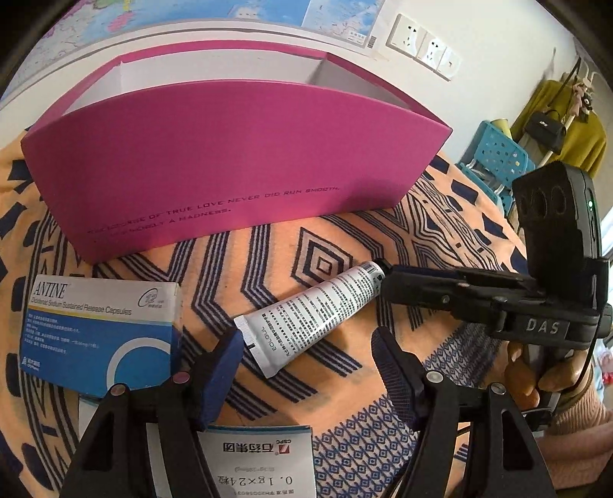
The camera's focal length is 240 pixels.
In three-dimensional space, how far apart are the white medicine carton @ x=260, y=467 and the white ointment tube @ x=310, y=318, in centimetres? ~8.1cm
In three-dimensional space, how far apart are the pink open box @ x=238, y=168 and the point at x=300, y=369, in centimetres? ~11.5cm
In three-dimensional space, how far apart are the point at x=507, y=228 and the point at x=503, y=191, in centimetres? ~79.7cm
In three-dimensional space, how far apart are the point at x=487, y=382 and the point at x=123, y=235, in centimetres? ~29.5cm
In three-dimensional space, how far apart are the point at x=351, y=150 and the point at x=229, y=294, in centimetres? ~11.9cm
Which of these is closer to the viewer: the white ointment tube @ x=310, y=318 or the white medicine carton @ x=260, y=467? Looks like the white medicine carton.
